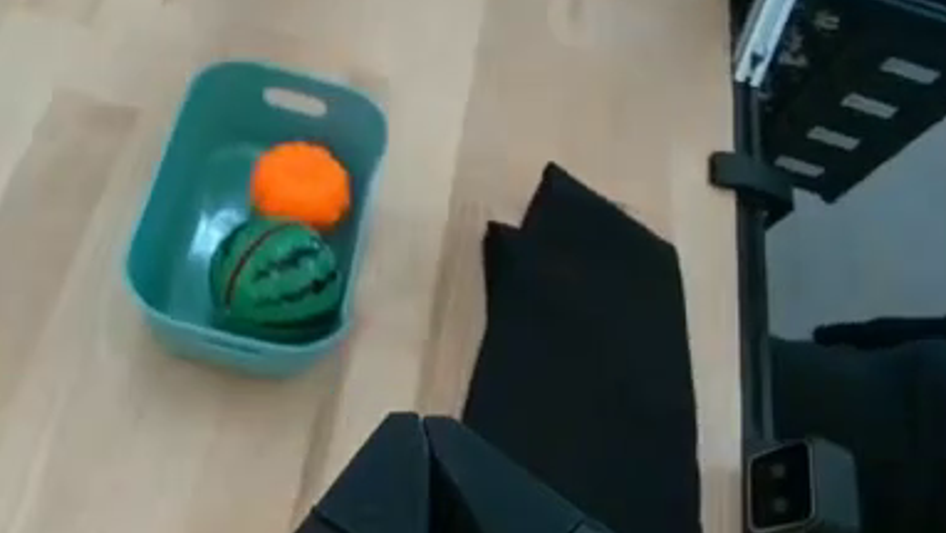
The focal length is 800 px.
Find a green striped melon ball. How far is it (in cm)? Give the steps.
Pixel: (276, 264)
Opposite edges: (211, 278), (342, 278)
Apparent size = 342 - 211 = 131 px
True size ≈ 6.1 cm
Distance from the camera = focal length * true size / apparent size = 800 * 6.1 / 131 = 37.3 cm
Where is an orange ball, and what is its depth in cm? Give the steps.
Pixel: (303, 177)
Opposite edges: (253, 170), (349, 195)
Apparent size = sqrt((349 - 253)^2 + (195 - 170)^2) = 99 px
True size ≈ 5.1 cm
Distance from the camera = focal length * true size / apparent size = 800 * 5.1 / 99 = 41.2 cm
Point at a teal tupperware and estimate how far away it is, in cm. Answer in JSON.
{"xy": [258, 107], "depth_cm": 43.9}
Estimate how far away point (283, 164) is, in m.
0.417
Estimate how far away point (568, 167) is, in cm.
51.1
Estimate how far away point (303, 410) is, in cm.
40.3
